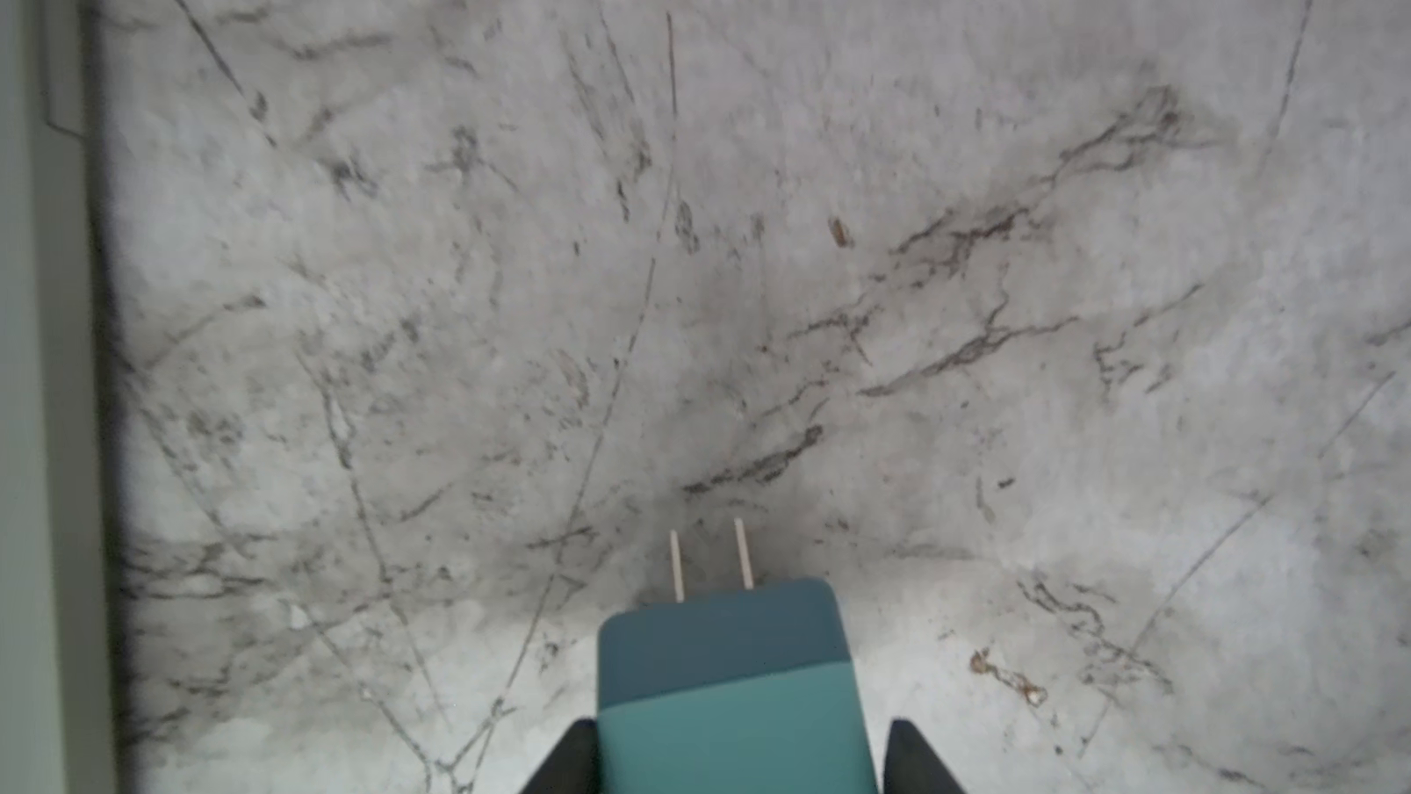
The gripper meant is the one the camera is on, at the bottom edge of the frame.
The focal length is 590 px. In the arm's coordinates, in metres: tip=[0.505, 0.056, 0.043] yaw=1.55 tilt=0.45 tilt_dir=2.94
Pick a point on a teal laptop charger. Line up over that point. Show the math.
Teal laptop charger: pixel (736, 782)
Going straight down, the gripper lands at: (749, 762)
Error right in the picture ≈ -0.003 m
Error up in the picture ≈ 0.006 m (measured parallel to the ground, though from here the point appears below the landing spot)
Picture right, in the arm's axes = (cos(yaw), sin(yaw)) = (cos(1.55), sin(1.55)) = (0.021, 1.000)
Picture up, in the arm's axes = (-sin(yaw), cos(yaw)) = (-1.000, 0.021)
Move = error right × picture right + error up × picture up = -0.003 × (0.021, 1.000) + 0.006 × (-1.000, 0.021) = (-0.006, -0.003) m
Target = tip + move = (0.505, 0.056) + (-0.006, -0.003) = (0.499, 0.053) m
Length of the move = √((-0.006)² + (-0.003)²) = 0.007 m
Lined up to begin with (within 0.02 m)? 0.007 < 0.02, so yes
